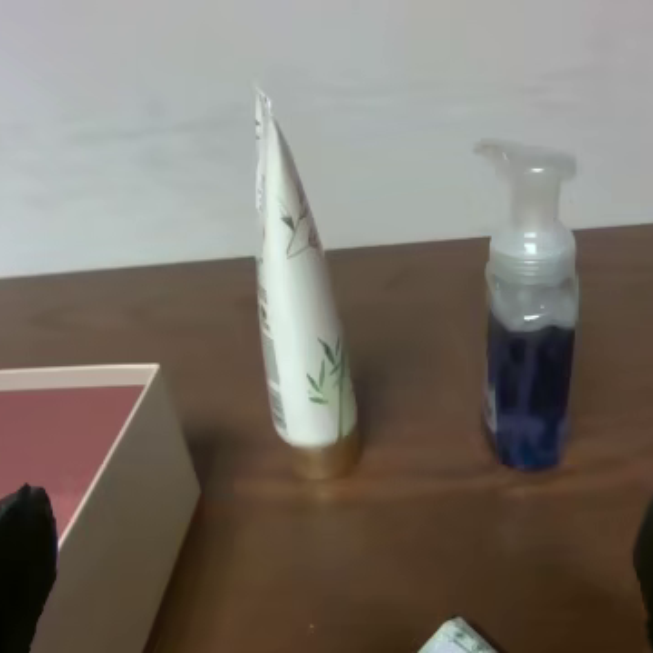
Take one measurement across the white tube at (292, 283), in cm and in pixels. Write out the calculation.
True span ≈ 3.4 cm
Endpoints: (259, 288), (327, 279)
Span in the image = sqrt((327 - 259)^2 + (288 - 279)^2) = 69 px
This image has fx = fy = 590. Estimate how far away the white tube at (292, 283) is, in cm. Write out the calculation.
Depth = focal length * true span / span in the image = 590 * 3.4 / 69 = 29.1 cm
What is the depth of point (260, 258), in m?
0.290
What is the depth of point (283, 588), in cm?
28.2
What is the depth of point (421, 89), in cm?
53.2
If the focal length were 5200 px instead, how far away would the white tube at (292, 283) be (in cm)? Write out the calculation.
Depth = focal length * true span / span in the image = 5200 * 3.4 / 69 = 256.2 cm
